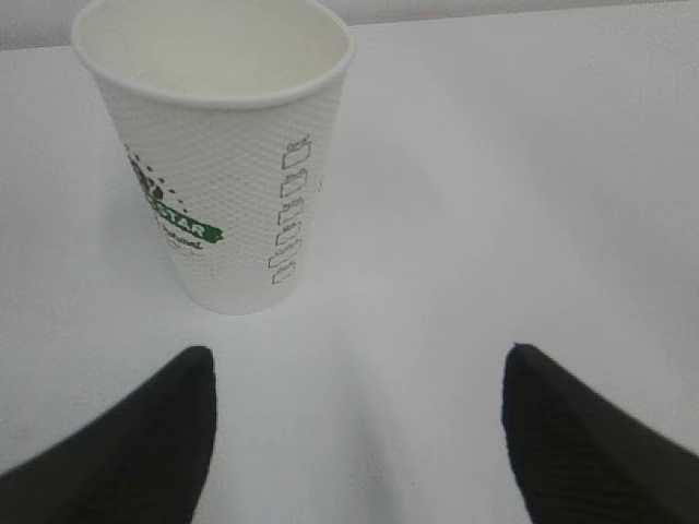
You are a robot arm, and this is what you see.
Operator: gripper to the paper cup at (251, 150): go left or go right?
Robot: left
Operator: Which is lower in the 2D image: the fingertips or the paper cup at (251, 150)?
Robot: the fingertips
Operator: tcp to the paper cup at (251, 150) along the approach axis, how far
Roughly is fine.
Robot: about 6 cm
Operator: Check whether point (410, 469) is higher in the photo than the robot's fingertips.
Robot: no
